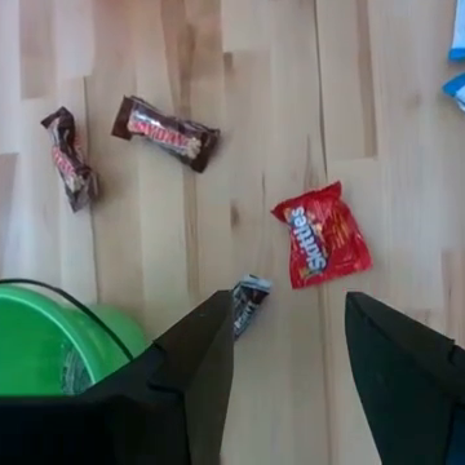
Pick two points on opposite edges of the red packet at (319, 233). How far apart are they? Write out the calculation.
Actual size ~ 7.7 cm
Edges: (307, 191), (333, 279)
Size in pixels = sqrt((333 - 307)**2 + (279 - 191)**2) = 92 px
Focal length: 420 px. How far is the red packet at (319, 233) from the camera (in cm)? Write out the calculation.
Depth = focal length * actual size / size in pixels = 420 * 7.7 / 92 = 35.2 cm
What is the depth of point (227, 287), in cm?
37.5
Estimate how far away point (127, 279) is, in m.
0.396
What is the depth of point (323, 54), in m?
0.365
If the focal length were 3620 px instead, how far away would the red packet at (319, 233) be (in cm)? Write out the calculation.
Depth = focal length * actual size / size in pixels = 3620 * 7.7 / 92 = 303.0 cm
